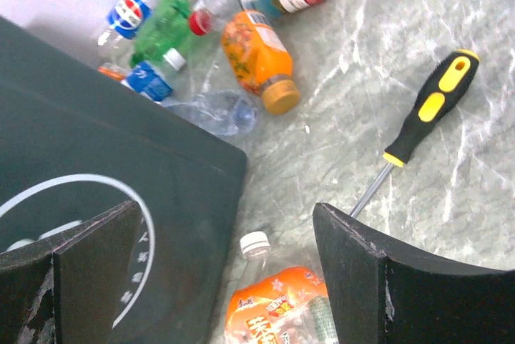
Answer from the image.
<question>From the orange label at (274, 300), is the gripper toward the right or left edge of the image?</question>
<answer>Left.</answer>
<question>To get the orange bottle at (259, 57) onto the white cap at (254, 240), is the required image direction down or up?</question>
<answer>Down.</answer>
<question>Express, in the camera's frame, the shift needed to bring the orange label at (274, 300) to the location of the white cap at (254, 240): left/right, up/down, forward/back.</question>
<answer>Left: 1.4 cm; up: 4.0 cm; forward: 5.5 cm.</answer>
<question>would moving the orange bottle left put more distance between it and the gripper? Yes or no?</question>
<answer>No.</answer>
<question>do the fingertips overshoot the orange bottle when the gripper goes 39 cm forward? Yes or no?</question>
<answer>Yes.</answer>
